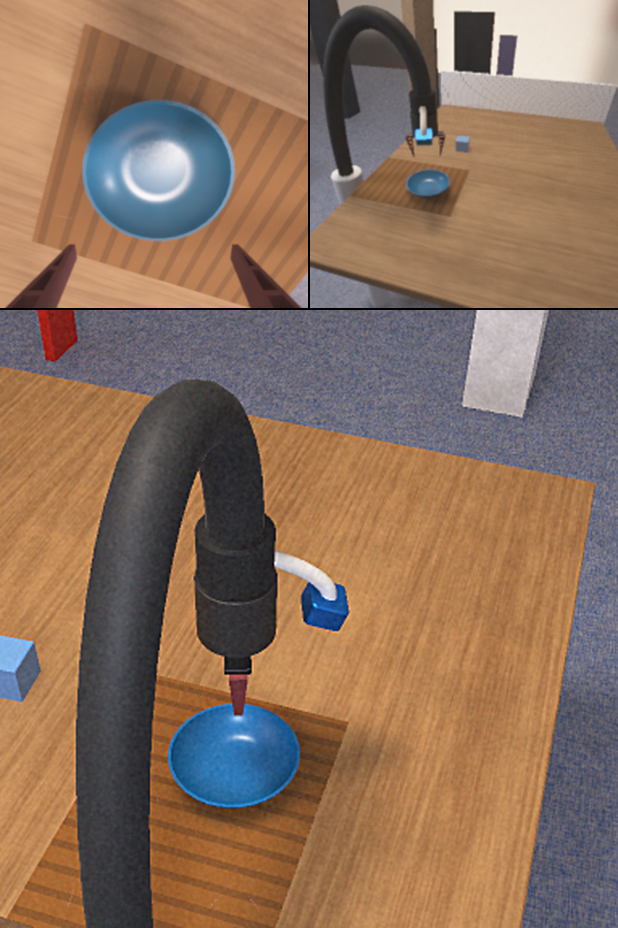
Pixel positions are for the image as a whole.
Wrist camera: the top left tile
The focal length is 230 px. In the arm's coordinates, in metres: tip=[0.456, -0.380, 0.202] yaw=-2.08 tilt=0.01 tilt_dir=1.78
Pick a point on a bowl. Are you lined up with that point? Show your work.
Bowl: at (158, 170)
Going straight down, the gripper lands at: (155, 163)
Offset right in the image ≈ 0.003 m
Offset up in the image ≈ -0.007 m
Image right, in the arm's axes = (cos(yaw), sin(yaw)) = (cos(-2.08), sin(-2.08)) = (-0.487, -0.873)
Image up, in the arm's axes = (-sin(yaw), cos(yaw)) = (0.873, -0.487)
Move = offset right × image right + offset up × image up = 0.003 × (-0.487, -0.873) + (-0.007) × (0.873, -0.487) = (-0.008, 0.001) m
New position = tip + move = (0.456, -0.380) + (-0.008, 0.001) = (0.448, -0.379) m
Distance to move = √((-0.008)² + 0.001²) = 0.008 m
Lined up (within 0.02 m)? 0.008 < 0.02, so yes
